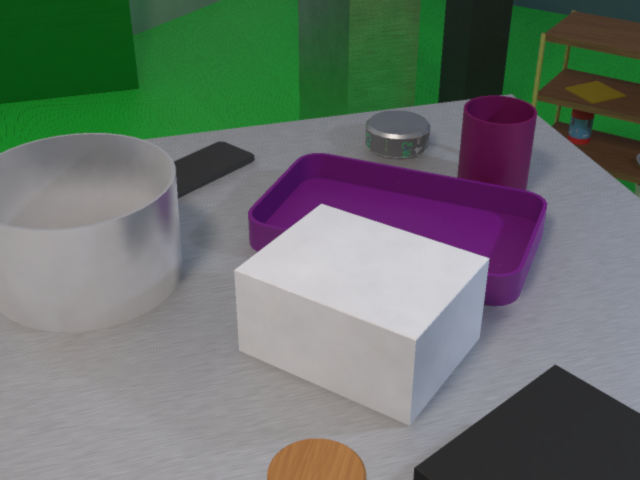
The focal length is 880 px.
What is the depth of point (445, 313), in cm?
72.3
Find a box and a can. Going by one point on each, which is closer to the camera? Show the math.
Box: at (361, 309), depth: about 71.6 cm
Can: at (397, 134), depth: about 112.5 cm
Compare the depths: 71.6 < 112.5
Closer to the camera: box
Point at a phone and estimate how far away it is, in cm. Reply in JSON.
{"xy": [209, 166], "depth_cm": 110.8}
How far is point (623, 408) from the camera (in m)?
0.67
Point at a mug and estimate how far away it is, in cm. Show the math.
Position in the image: (495, 142)
Edge pixels: (461, 135), (532, 145)
Apparent span = sqrt((532 - 461)^2 + (145 - 135)^2) = 72 px
Actual span: about 8.1 cm
Depth = focal length * actual span / apparent span = 880 * 8.1 / 72 = 99.0 cm
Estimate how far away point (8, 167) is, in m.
0.91
